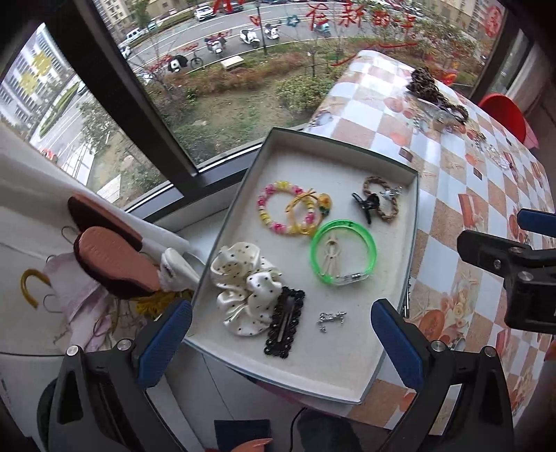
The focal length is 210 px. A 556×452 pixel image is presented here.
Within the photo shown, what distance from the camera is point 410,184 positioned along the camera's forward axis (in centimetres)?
25.4

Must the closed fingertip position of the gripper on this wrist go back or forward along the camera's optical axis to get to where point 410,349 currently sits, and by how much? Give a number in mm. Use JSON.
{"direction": "back", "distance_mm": 66}

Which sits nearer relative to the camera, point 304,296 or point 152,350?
point 152,350

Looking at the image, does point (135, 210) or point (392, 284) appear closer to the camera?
point (392, 284)

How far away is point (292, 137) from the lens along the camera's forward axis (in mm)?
270

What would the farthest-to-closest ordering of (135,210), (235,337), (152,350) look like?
(135,210)
(235,337)
(152,350)

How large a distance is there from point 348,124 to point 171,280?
63.2cm

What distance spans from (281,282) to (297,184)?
0.12 m

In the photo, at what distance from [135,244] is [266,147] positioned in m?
0.43

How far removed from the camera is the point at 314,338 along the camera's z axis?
0.22m

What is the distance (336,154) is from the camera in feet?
0.89

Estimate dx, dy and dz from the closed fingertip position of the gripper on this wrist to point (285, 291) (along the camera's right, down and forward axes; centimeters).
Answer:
(0.6, 2.3, 9.8)

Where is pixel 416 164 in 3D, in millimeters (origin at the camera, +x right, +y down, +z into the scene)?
(216, -116, 277)

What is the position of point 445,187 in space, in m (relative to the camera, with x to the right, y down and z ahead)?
(0.265, -0.080, 0.262)

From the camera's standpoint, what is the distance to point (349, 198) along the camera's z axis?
261 mm

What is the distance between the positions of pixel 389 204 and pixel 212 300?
252mm

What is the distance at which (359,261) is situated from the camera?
238mm

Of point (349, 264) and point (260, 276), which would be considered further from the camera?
point (349, 264)

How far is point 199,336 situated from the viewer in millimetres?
225

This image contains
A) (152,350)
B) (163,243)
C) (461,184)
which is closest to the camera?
(152,350)

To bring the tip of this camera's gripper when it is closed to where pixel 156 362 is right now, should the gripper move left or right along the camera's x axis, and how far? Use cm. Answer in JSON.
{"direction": "left", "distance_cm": 4.9}

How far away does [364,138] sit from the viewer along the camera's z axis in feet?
0.96

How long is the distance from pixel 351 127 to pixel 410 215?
17.1 centimetres

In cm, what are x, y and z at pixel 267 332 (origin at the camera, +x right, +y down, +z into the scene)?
(-1.5, 10.6, 22.4)

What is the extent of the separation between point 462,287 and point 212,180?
0.77 m

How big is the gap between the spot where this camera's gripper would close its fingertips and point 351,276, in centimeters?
11.7

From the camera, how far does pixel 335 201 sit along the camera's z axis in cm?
26.1
